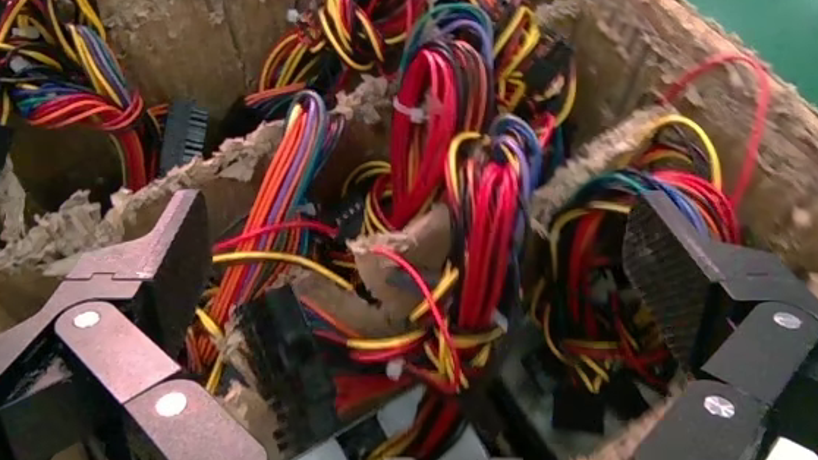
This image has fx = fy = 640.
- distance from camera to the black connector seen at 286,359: 21.0 cm.
